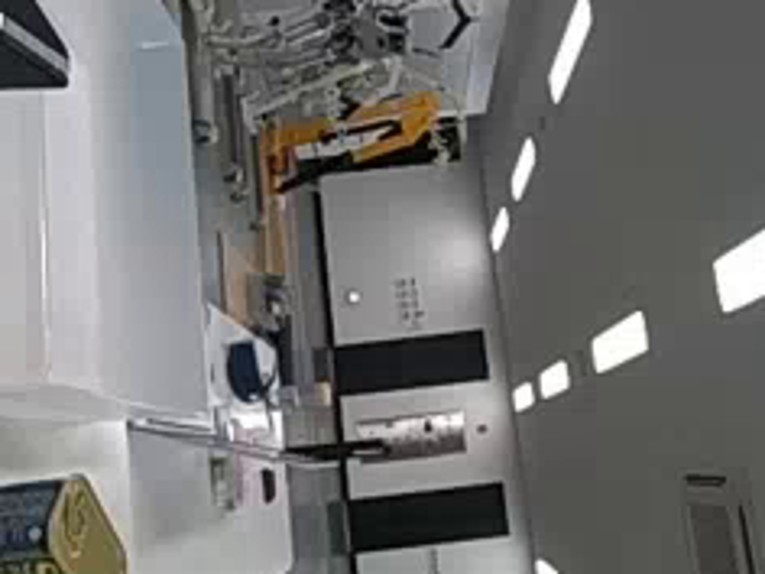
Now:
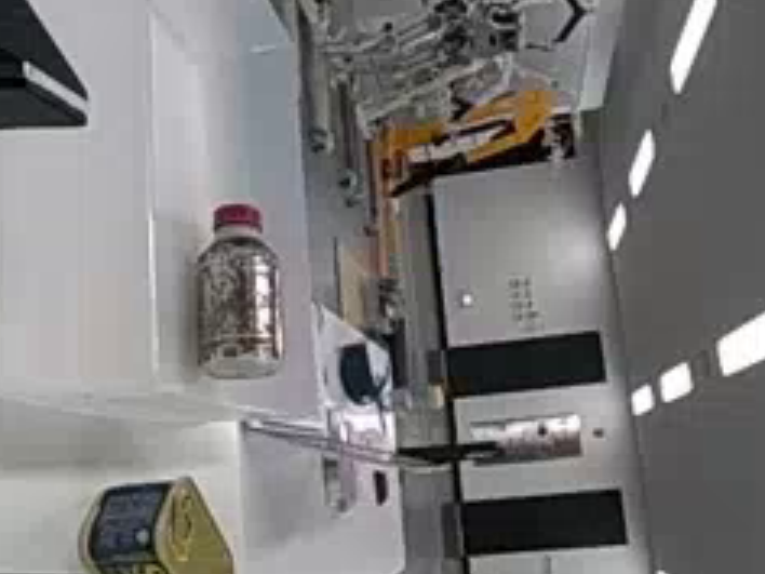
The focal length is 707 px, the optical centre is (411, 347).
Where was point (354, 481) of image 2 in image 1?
[242, 479]
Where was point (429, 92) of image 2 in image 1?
[317, 89]
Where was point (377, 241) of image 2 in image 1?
[263, 237]
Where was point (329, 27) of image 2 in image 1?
[213, 16]
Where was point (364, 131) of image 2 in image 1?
[250, 125]
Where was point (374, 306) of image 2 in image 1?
[260, 303]
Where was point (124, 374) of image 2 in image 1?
[19, 372]
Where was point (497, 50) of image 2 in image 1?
[385, 52]
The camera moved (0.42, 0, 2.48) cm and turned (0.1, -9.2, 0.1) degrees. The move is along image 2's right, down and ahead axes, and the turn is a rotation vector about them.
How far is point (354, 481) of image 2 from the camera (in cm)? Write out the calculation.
In image 1: (242, 479)
Lens distortion: small
Without the rotation = (242, 479) rotated by (-0.1, 9.2, -0.1) degrees = (359, 477)
Disparity in x = 359 - 354 = 5 px, too small to triangulate
Depth ≈ 140.5 cm
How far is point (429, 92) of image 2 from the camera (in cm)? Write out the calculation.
In image 1: (317, 89)
Lens distortion: small
Without the rotation = (317, 89) rotated by (-0.1, 9.2, -0.1) degrees = (431, 93)
Disparity in x = 431 - 429 = 2 px, too small to triangulate
Depth ≈ 501.5 cm
